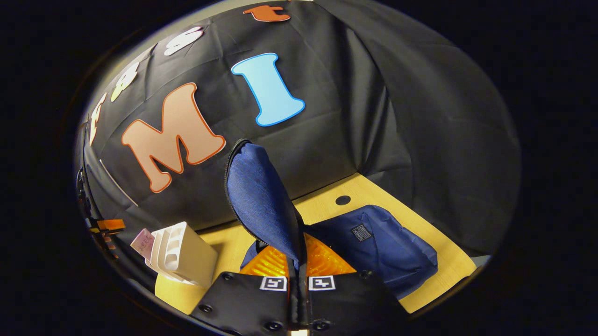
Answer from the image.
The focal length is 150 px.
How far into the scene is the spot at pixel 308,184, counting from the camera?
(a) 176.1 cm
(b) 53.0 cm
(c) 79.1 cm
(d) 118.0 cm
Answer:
b
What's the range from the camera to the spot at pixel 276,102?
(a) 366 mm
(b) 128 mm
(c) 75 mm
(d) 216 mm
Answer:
a
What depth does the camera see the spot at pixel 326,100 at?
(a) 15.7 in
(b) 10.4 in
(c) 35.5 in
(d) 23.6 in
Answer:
a
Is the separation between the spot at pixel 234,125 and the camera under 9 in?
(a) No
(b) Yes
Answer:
a
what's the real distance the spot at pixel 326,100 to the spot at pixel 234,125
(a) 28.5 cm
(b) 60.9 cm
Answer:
a
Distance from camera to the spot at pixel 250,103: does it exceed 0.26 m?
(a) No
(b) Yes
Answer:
b
